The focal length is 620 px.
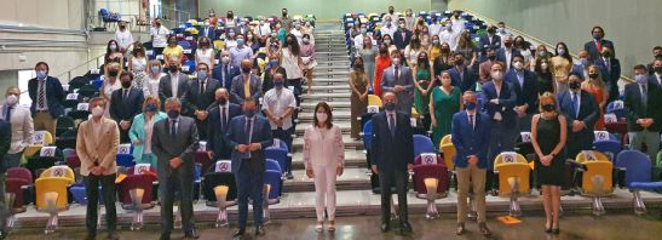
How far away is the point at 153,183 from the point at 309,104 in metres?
6.86

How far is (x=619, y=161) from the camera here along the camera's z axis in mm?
9219

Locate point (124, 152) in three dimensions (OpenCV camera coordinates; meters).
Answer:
(-3.21, 0.50, 9.71)

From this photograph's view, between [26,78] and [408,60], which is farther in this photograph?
[26,78]

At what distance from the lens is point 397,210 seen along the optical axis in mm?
8779

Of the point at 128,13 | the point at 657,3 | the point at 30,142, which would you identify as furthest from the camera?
the point at 128,13

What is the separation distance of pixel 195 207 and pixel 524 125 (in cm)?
560

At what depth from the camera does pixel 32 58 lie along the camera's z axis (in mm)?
16933

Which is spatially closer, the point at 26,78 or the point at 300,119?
the point at 300,119

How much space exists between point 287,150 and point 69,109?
5.94m

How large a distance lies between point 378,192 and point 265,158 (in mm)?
1908

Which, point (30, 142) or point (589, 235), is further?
point (30, 142)

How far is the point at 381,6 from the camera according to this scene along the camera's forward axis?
35.4 metres

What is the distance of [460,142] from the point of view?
25.7 ft

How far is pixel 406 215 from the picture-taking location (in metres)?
8.07

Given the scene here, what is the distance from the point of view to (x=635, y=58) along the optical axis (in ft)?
43.1

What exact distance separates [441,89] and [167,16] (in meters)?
25.9

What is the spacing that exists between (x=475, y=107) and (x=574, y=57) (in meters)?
9.49

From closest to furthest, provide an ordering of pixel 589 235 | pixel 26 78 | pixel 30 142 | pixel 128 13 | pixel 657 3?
pixel 589 235
pixel 30 142
pixel 657 3
pixel 26 78
pixel 128 13

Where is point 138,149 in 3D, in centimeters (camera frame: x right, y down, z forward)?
(-281, 43, 916)

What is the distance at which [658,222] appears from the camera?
823 cm

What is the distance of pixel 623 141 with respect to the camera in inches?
430

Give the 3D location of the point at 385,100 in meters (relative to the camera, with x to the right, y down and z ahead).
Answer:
(0.71, -0.26, 8.08)
